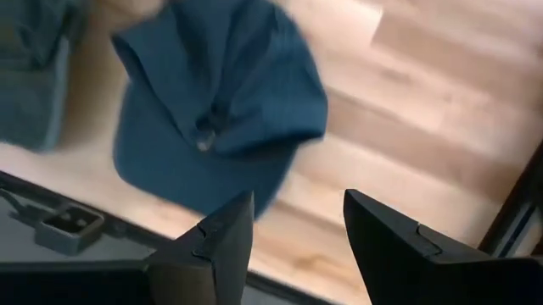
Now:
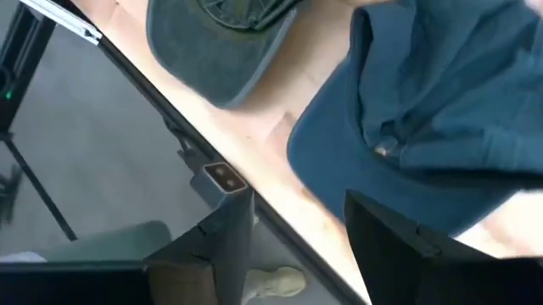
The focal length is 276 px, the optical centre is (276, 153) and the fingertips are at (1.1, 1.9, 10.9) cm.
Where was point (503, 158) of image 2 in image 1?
[276, 125]
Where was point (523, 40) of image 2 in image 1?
[272, 24]
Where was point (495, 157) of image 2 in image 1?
[271, 126]
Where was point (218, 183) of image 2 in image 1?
[63, 230]
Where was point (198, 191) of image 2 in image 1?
[47, 245]
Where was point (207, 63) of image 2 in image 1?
[7, 108]
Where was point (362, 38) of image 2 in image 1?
[133, 58]
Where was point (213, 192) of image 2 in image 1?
[62, 241]
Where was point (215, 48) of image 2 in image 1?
[8, 91]
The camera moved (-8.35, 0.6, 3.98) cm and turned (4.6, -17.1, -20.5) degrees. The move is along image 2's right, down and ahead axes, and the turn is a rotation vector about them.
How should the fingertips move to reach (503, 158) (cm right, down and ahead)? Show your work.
Same point in image 1: (276, 125)
Lens distortion: small
With the camera's turn undone = (276, 125) rotated by (-4.6, 17.1, 20.5) degrees = (365, 163)
Parallax in x = 365 − 503 = -138 px
Pixels from centre = 365 − 276 = 89 px
Depth = (focal length × move right − pixels from centre × move ahead) / parallax = (276 × (-8.35) − 89 × 3.98) / (-138) = (-2304.6 − 354.22) / (-138) = -2658.82 / (-138) = 19.3 cm
Right of the camera ≈ 16.1 cm
Down from the camera ≈ 0.4 cm
From the fingertips = (right, down, depth) − fingertips = (16.1, 0.4, 19.3) − (1.1, 1.9, 10.9) = (15.0, -1.5, 8.4) cm
Between the fingers? no
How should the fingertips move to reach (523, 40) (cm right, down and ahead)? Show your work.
Same point in image 1: (272, 24)
Lens distortion: small
With the camera's turn undone = (272, 24) rotated by (-4.6, 17.1, 20.5) degrees = (398, 64)
Parallax in x = 398 − 523 = -125 px
Pixels from centre = 398 − 276 = 122 px
Depth = (focal length × move right − pixels from centre × move ahead) / parallax = (276 × (-8.35) − 122 × 3.98) / (-125) = (-2304.6 − 485.56) / (-125) = -2790.16 / (-125) = 22.3 cm
Right of the camera ≈ 20.2 cm
Down from the camera ≈ -9.3 cm
From the fingertips = (right, down, depth) − fingertips = (20.2, -9.3, 22.3) − (1.1, 1.9, 10.9) = (19.1, -11.2, 11.4) cm
Between the fingers? no
